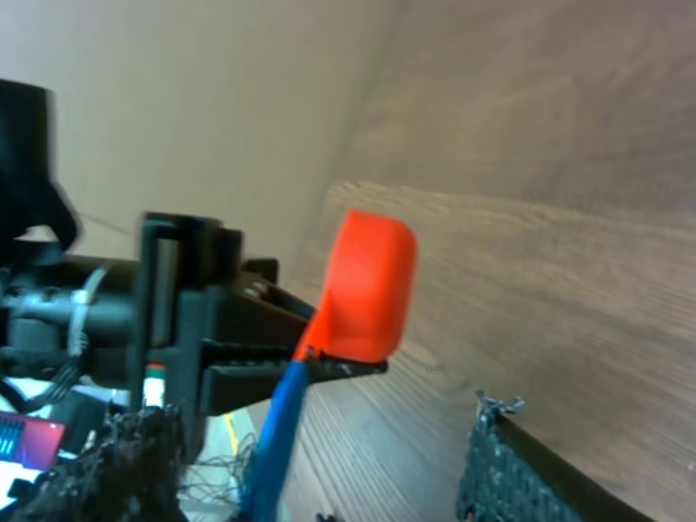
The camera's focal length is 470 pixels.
Judging from the image, the red-orange scoop near (354, 331) is about 5.8 cm long.
